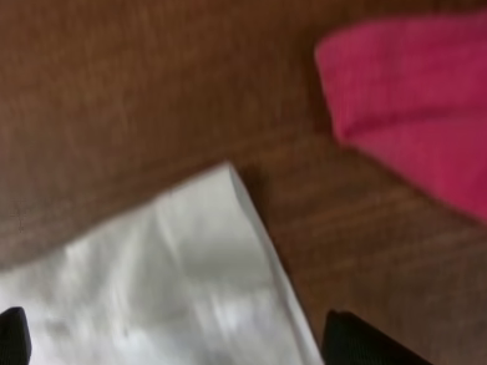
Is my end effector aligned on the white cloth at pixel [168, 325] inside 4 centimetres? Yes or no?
yes

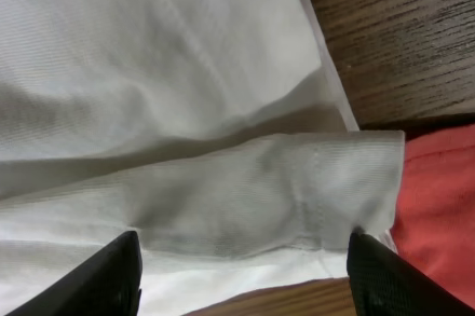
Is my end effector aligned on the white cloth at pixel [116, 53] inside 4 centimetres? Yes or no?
no

